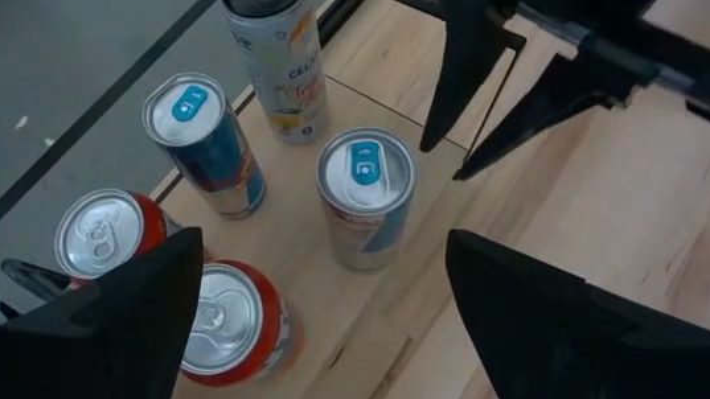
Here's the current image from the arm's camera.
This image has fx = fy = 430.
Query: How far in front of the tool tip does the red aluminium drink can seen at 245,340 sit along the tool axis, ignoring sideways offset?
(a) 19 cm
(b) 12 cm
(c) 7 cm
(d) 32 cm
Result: (c) 7 cm
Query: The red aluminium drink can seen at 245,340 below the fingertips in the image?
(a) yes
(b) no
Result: (a) yes
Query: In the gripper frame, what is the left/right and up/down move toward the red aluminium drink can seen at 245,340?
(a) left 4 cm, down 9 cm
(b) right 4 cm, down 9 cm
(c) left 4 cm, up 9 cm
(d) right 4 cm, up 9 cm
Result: (a) left 4 cm, down 9 cm
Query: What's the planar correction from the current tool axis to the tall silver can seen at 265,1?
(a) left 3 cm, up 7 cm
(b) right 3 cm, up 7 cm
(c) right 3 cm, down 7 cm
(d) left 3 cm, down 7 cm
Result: (a) left 3 cm, up 7 cm
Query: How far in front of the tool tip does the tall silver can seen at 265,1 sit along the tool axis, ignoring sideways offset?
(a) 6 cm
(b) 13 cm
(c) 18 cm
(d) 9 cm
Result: (c) 18 cm
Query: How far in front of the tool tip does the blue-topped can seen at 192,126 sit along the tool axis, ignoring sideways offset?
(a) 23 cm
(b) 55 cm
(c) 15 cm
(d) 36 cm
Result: (c) 15 cm
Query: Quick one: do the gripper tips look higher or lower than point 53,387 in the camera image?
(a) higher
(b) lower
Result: (a) higher
